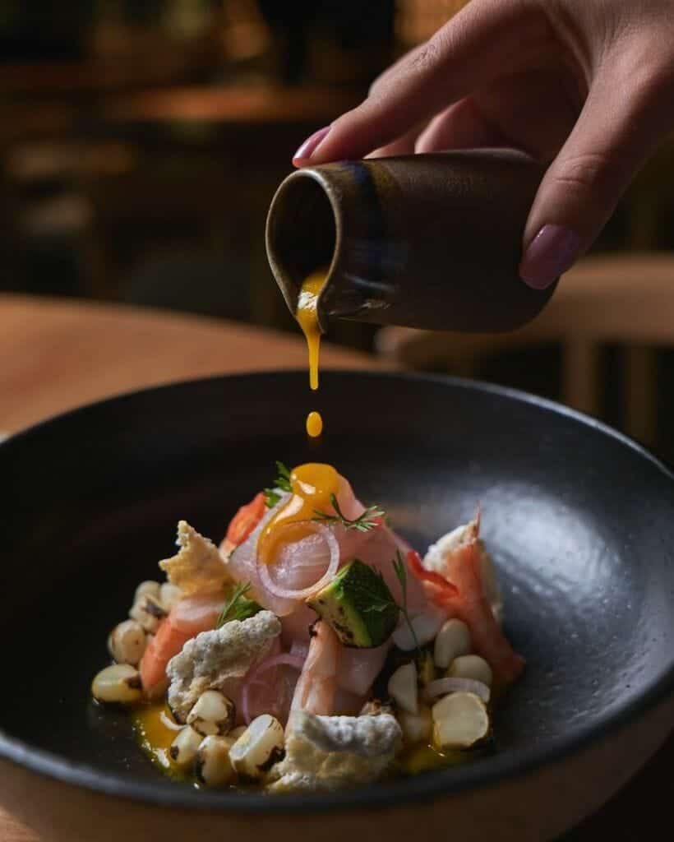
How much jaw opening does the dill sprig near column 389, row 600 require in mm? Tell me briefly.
roughly 13 millimetres
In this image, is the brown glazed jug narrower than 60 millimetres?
yes
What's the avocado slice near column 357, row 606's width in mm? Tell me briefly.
About 23 millimetres.
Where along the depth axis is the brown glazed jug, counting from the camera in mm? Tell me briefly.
468 millimetres from the camera.
